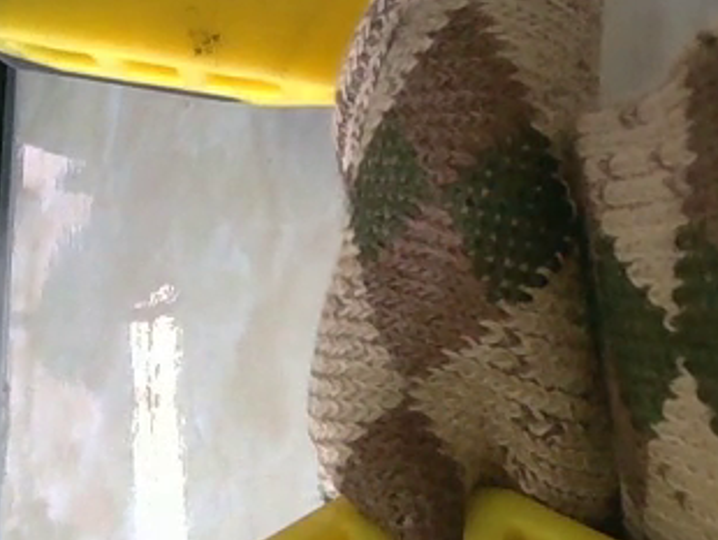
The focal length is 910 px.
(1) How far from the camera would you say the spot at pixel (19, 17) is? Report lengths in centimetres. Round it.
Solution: 11
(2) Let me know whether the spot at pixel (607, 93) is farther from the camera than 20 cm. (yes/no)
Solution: No.
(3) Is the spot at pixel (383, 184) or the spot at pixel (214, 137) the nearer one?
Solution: spot at pixel (383, 184)
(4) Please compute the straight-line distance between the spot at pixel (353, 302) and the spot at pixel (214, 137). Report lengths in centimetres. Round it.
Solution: 11
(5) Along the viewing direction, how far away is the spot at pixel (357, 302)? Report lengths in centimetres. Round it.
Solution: 9
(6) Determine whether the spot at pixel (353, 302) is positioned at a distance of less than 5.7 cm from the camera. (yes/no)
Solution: No.
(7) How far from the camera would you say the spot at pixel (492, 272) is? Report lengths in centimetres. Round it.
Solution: 8
